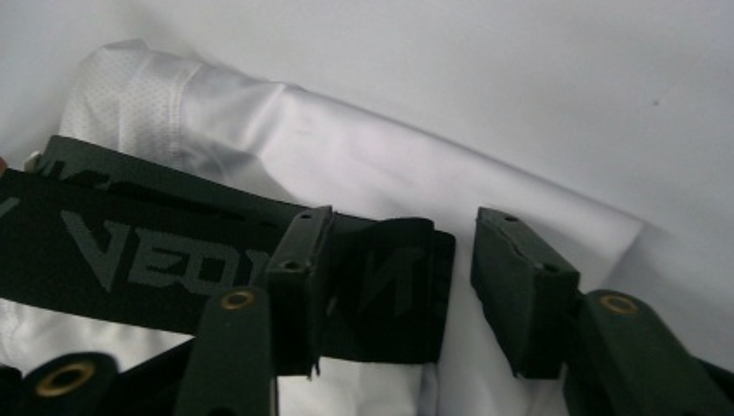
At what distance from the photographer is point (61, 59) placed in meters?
0.27

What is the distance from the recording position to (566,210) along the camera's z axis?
99 millimetres

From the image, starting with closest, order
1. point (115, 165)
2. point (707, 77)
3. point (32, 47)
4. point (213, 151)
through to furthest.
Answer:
point (707, 77) → point (115, 165) → point (213, 151) → point (32, 47)

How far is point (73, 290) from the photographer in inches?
4.24

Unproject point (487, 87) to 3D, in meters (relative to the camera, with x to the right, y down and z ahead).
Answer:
(0.038, -0.038, 0.118)

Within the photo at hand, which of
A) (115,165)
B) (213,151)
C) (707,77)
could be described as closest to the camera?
(707,77)

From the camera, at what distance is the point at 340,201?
0.13m

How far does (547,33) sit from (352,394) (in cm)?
11.8

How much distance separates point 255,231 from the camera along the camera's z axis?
102 millimetres

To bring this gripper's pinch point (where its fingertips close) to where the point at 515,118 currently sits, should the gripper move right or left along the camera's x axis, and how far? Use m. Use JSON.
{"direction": "right", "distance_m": 0.036}

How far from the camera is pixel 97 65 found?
15.3 cm

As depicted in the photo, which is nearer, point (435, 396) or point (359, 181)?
point (435, 396)

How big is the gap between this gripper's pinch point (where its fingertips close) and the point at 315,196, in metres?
0.04

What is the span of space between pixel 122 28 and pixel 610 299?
29.3 centimetres

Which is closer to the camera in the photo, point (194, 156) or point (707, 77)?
point (707, 77)

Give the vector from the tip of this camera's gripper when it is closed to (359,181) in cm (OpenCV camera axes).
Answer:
(-1.1, -1.8, 1.8)

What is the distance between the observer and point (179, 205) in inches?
4.66

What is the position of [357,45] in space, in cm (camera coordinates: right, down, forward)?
(-0.3, -6.4, 14.6)

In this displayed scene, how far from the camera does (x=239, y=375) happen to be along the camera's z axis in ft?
0.17

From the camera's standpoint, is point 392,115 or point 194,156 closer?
point 392,115

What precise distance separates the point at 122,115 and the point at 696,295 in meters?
0.19

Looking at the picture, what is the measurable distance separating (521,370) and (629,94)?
0.08 meters

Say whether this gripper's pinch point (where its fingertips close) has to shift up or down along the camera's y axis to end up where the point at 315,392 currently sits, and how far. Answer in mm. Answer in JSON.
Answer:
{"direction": "down", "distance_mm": 46}

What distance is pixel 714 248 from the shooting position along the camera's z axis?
8.4 centimetres

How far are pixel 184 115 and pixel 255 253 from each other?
0.264ft

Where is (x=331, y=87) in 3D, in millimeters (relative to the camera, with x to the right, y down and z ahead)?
(-13, -48, 147)

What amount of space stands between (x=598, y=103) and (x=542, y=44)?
2.6 cm
